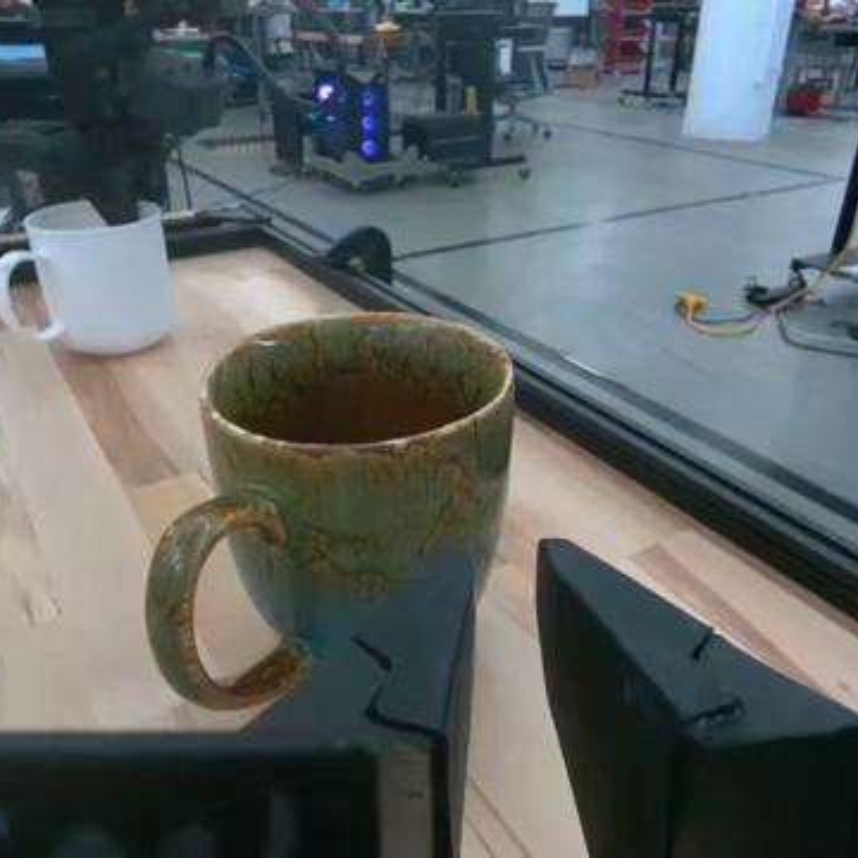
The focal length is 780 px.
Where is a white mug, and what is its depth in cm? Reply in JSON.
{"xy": [101, 263], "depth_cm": 49.7}
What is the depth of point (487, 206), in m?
4.691
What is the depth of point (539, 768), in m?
0.253
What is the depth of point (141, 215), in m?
0.543
